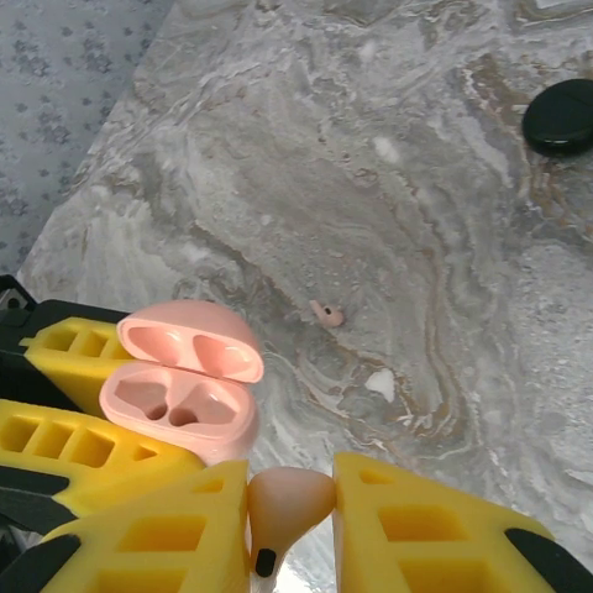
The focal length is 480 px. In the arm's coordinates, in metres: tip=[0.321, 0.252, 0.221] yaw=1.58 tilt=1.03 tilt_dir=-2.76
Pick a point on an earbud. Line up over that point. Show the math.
Earbud: pixel (290, 499)
Going straight down, the gripper lands at: (291, 479)
Offset right in the image ≈ 0.003 m
Offset up in the image ≈ -0.004 m
Image right, in the arm's axes = (cos(yaw), sin(yaw)) = (cos(1.58), sin(1.58)) = (-0.009, 1.000)
Image up, in the arm's axes = (-sin(yaw), cos(yaw)) = (-1.000, -0.009)
Move = offset right × image right + offset up × image up = 0.003 × (-0.009, 1.000) + (-0.004) × (-1.000, -0.009) = (0.004, 0.003) m
Target = tip + move = (0.321, 0.252) + (0.004, 0.003) = (0.325, 0.255) m
Length of the move = √(0.004² + 0.003²) = 0.005 m
Already lined up (within 0.02 m)? 0.005 < 0.02, so yes
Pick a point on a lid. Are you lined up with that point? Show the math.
Lid: pixel (200, 336)
Going straight down, the gripper lands at: (291, 479)
Offset right in the image ≈ -0.042 m
Offset up in the image ≈ 0.044 m
Image right, in the arm's axes = (cos(yaw), sin(yaw)) = (cos(1.58), sin(1.58)) = (-0.009, 1.000)
Image up, in the arm's axes = (-sin(yaw), cos(yaw)) = (-1.000, -0.009)
Move = offset right × image right + offset up × image up = -0.042 × (-0.009, 1.000) + 0.044 × (-1.000, -0.009) = (-0.044, -0.042) m
Target = tip + move = (0.321, 0.252) + (-0.044, -0.042) = (0.277, 0.210) m
Length of the move = √((-0.044)² + (-0.042)²) = 0.061 m
Lined up (within 0.02 m)? 0.061 ≥ 0.02, so no
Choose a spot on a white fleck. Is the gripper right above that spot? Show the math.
White fleck: pixel (384, 147)
Going straight down, the gripper lands at: (291, 479)
Offset right in the image ≈ -0.031 m, ignoring height (the point only appears right of the landing spot because of the viewpoint)
Offset up in the image ≈ 0.257 m
Image right, in the arm's axes = (cos(yaw), sin(yaw)) = (cos(1.58), sin(1.58)) = (-0.009, 1.000)
Image up, in the arm's axes = (-sin(yaw), cos(yaw)) = (-1.000, -0.009)
Move = offset right × image right + offset up × image up = -0.031 × (-0.009, 1.000) + 0.257 × (-1.000, -0.009) = (-0.257, -0.033) m
Target = tip + move = (0.321, 0.252) + (-0.257, -0.033) = (0.064, 0.219) m
Length of the move = √((-0.257)² + (-0.033)²) = 0.259 m
Lined up (within 0.02 m)? 0.259 ≥ 0.02, so no
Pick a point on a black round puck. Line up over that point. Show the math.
Black round puck: pixel (568, 117)
Going straight down, the gripper lands at: (291, 479)
Offset right in the image ≈ 0.086 m
Offset up in the image ≈ 0.207 m
Image right, in the arm's axes = (cos(yaw), sin(yaw)) = (cos(1.58), sin(1.58)) = (-0.009, 1.000)
Image up, in the arm's axes = (-sin(yaw), cos(yaw)) = (-1.000, -0.009)
Move = offset right × image right + offset up × image up = 0.086 × (-0.009, 1.000) + 0.207 × (-1.000, -0.009) = (-0.208, 0.084) m
Target = tip + move = (0.321, 0.252) + (-0.208, 0.084) = (0.113, 0.336) m
Length of the move = √((-0.208)² + 0.084²) = 0.224 m
Already lined up (within 0.02 m)? 0.224 ≥ 0.02, so no
